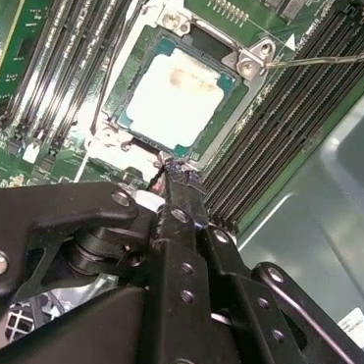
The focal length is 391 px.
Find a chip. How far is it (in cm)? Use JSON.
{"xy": [175, 96], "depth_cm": 20.8}
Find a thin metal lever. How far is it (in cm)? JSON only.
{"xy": [322, 60], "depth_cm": 20.1}
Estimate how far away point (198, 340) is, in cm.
7.2
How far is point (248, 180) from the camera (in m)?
0.241
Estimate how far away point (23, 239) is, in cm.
7.9
